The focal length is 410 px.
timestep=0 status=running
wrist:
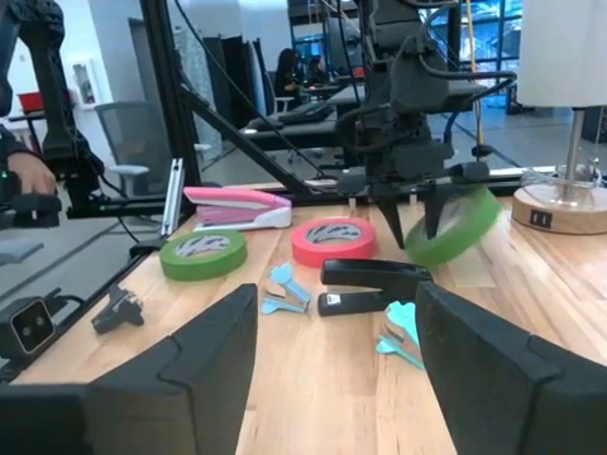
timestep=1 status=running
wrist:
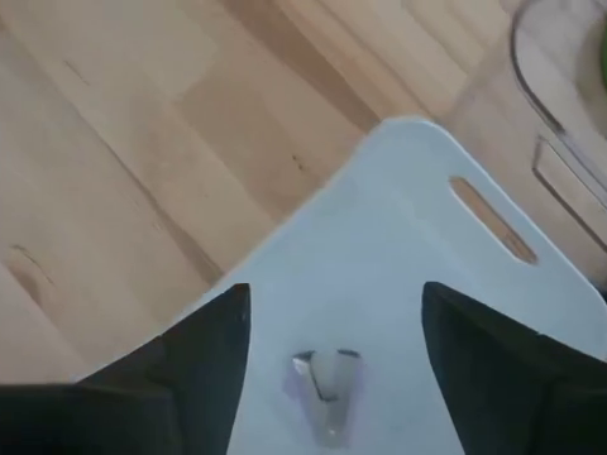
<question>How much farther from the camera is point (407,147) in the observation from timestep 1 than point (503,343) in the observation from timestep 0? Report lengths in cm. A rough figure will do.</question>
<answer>12 centimetres</answer>
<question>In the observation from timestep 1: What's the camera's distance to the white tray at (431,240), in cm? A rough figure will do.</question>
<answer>24 centimetres</answer>
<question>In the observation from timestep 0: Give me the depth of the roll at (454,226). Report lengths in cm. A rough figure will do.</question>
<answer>46 centimetres</answer>
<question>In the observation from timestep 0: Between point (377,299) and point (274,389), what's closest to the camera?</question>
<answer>point (274,389)</answer>
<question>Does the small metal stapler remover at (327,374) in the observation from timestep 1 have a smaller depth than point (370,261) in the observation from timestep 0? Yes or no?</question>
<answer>yes</answer>
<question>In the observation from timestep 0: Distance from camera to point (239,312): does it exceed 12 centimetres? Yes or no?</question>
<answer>no</answer>
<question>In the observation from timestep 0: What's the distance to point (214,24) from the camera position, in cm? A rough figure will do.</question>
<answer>431 centimetres</answer>
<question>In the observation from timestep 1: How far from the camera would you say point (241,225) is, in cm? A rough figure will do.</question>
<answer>25 centimetres</answer>
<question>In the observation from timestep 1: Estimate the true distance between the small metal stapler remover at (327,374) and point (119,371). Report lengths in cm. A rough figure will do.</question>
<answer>19 centimetres</answer>
